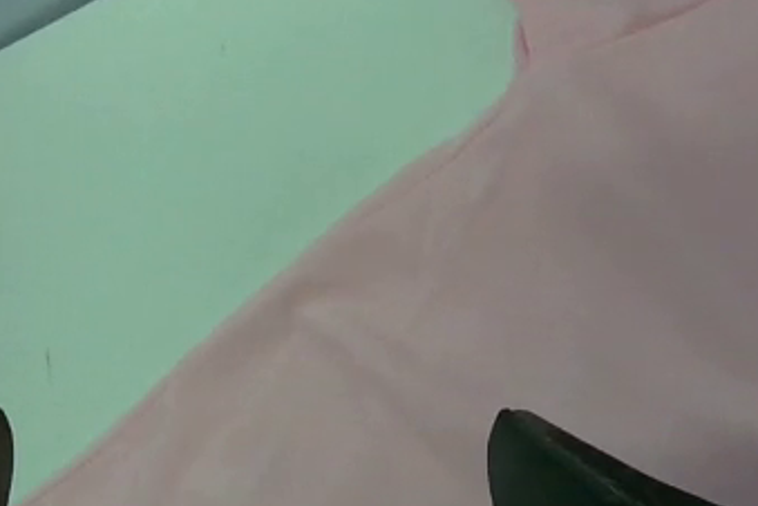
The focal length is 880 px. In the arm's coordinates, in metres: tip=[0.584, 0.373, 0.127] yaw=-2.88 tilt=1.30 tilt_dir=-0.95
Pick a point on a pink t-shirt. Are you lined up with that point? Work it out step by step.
Pink t-shirt: pixel (694, 249)
Where the gripper would land if it went straight down: (573, 452)
Offset right in the picture ≈ 0.034 m
Offset up in the picture ≈ 0.044 m
Picture right, in the arm's axes = (cos(yaw), sin(yaw)) = (cos(-2.88), sin(-2.88)) = (-0.966, -0.259)
Picture up, in the arm's axes = (-sin(yaw), cos(yaw)) = (0.259, -0.966)
Move = offset right × picture right + offset up × picture up = 0.034 × (-0.966, -0.259) + 0.044 × (0.259, -0.966) = (-0.021, -0.051) m
New position = tip + move = (0.584, 0.373) + (-0.021, -0.051) = (0.563, 0.322) m
Length of the move = √((-0.021)² + (-0.051)²) = 0.055 m
Lined up (within 0.02 m)? 0.055 ≥ 0.02, so no
